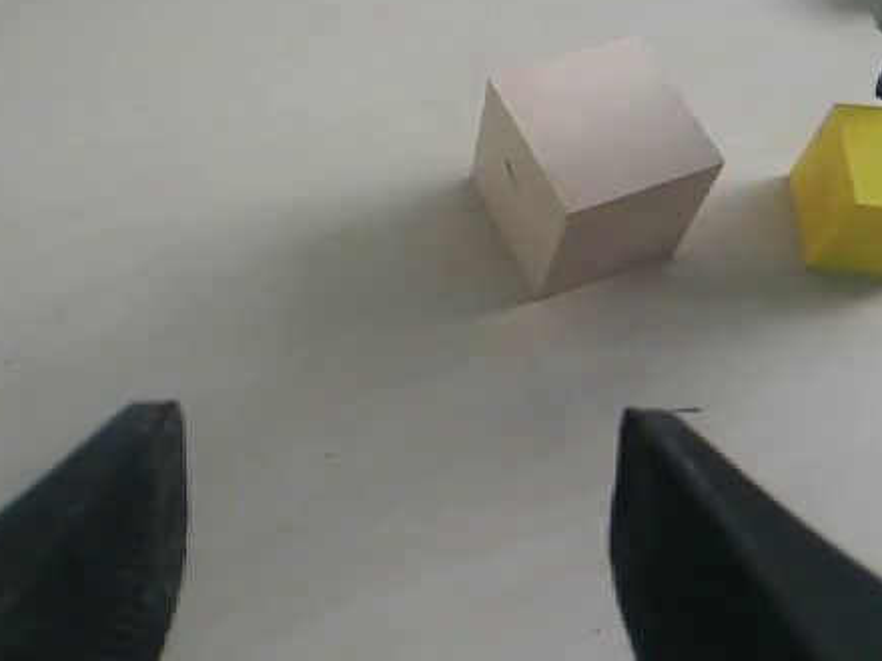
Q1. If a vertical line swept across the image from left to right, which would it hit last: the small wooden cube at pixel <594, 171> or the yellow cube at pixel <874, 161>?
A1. the yellow cube

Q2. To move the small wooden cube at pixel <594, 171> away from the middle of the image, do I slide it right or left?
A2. right

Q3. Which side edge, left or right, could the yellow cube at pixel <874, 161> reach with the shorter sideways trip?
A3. right

